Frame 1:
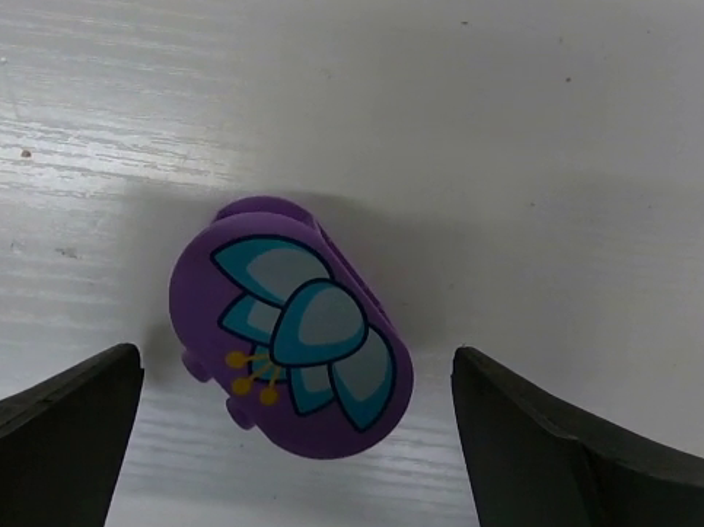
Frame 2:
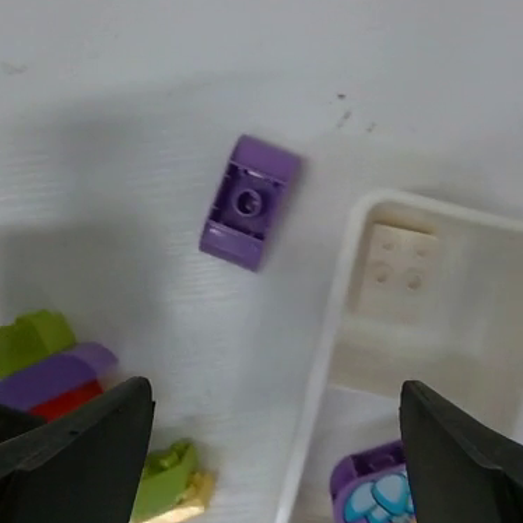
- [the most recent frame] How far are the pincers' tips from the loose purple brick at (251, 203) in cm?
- Something like 14.2 centimeters.
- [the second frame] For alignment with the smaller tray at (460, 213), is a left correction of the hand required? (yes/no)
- No
